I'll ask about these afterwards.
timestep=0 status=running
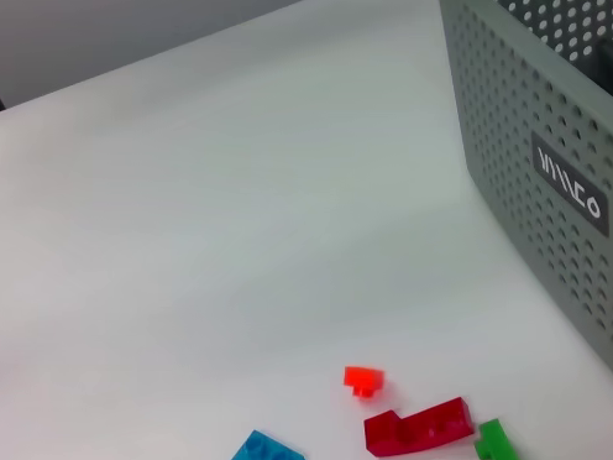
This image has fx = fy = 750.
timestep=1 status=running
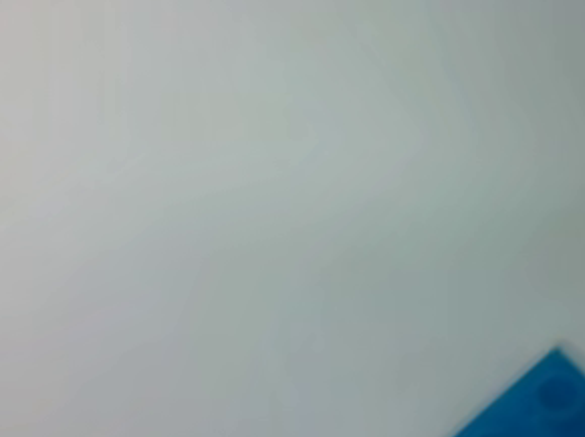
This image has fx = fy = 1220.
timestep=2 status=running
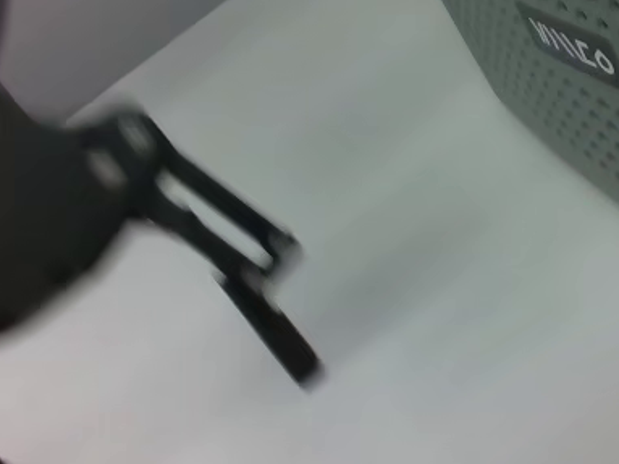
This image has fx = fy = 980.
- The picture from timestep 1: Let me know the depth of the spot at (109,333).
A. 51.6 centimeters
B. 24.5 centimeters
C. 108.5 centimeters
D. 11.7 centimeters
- B
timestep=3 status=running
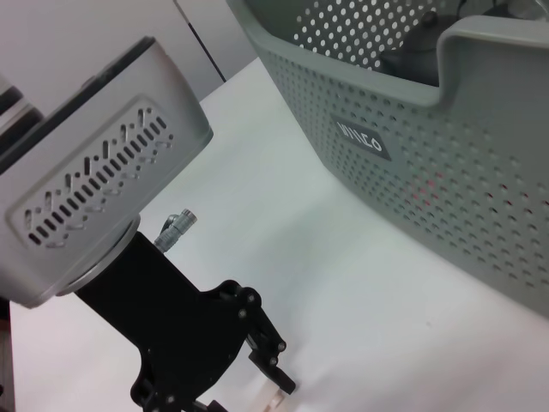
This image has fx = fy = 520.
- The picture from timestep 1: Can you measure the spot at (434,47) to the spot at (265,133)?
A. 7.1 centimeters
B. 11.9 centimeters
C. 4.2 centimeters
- C
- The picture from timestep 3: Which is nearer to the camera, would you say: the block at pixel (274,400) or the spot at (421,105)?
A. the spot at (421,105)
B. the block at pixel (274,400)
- A
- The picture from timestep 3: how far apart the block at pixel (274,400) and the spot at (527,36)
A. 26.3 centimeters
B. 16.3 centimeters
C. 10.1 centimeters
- A
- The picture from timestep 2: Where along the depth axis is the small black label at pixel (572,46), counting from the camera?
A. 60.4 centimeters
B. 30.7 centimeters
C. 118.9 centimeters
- B
